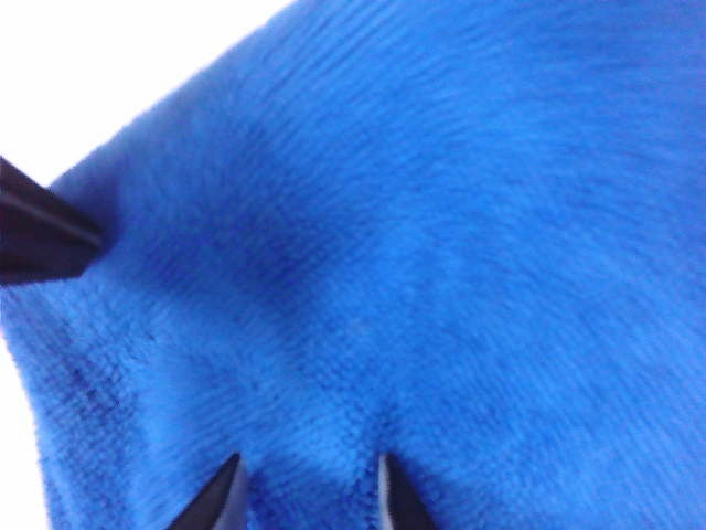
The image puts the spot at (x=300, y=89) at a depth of 90 mm.
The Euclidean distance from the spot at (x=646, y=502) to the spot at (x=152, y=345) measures 97 mm.
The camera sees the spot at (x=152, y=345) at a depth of 106 mm.
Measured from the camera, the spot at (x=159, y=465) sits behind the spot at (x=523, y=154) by 21 mm.
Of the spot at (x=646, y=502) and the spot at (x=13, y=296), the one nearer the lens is the spot at (x=646, y=502).
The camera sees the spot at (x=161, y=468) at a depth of 101 mm.
